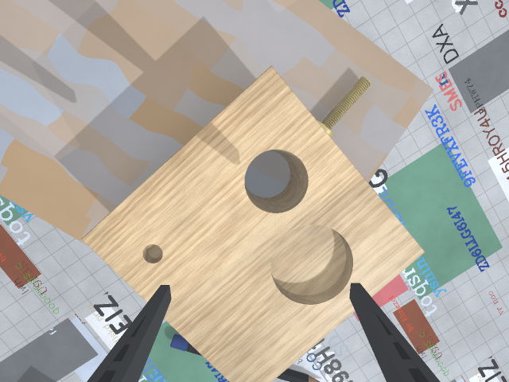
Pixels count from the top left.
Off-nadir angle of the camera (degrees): 8
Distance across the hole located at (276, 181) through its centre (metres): 0.040
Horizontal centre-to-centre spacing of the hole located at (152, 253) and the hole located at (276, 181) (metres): 0.089
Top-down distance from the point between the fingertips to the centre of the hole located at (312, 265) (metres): 0.041
